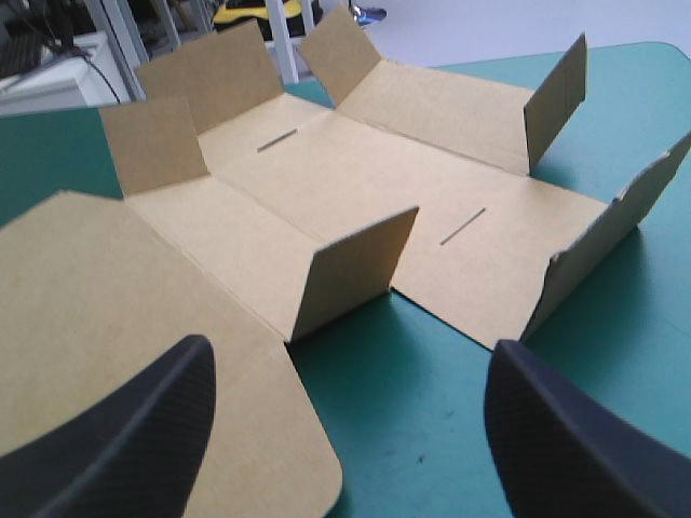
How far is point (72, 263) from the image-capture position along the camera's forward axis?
1.566ft

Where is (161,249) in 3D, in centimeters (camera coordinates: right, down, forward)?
(-16.3, 1.4, 47.9)

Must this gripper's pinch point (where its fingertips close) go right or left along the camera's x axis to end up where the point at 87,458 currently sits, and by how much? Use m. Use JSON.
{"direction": "left", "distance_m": 0.035}

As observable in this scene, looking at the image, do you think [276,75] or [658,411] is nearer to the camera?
[658,411]

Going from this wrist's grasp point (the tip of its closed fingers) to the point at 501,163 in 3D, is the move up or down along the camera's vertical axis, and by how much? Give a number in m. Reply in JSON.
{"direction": "up", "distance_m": 0.101}

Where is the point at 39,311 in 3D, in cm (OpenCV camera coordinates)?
(-24.6, 6.3, 43.6)

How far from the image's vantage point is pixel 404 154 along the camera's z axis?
562 mm

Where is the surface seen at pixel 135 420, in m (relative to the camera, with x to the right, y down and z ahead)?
(-0.032, 0.029, 0.083)

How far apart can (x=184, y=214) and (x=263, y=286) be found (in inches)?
5.68

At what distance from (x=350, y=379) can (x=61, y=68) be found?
4.790ft

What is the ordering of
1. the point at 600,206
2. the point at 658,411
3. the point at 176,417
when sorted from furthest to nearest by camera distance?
the point at 600,206
the point at 658,411
the point at 176,417

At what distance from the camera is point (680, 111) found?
556 millimetres

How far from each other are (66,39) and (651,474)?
1781 millimetres

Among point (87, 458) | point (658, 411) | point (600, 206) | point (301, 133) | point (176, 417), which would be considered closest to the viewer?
point (87, 458)

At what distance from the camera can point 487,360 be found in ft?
1.138

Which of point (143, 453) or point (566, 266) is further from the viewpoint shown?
point (566, 266)

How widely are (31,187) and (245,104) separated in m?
0.269

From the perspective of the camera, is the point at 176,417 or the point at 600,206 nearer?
the point at 176,417

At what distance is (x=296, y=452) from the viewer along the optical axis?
12.30 inches

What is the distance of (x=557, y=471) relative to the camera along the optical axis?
86mm

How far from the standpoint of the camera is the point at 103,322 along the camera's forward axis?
41.8 cm

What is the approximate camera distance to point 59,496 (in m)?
0.062

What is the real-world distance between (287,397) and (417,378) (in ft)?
0.275

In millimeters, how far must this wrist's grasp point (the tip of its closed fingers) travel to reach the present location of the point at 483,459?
211

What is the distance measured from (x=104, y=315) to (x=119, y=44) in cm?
153.4

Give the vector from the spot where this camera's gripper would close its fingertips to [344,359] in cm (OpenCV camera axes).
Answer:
(-0.1, 5.4, 24.1)

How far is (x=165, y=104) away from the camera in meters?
0.538
